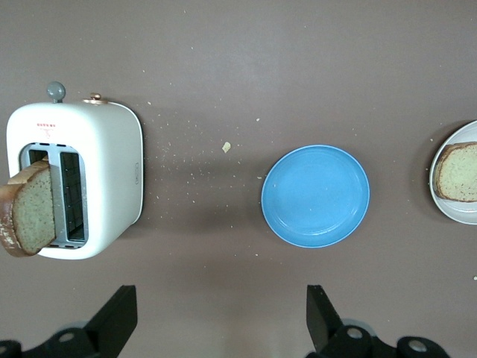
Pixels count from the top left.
(1) 0.28 m: is the blue plate at <315, 196> wider than that? Reply YES or NO.
Solution: NO
(2) The white toaster at <98, 183> — depth?
Solution: 0.389 m
(3) what depth is the blue plate at <315, 196> at
Solution: 0.547 m
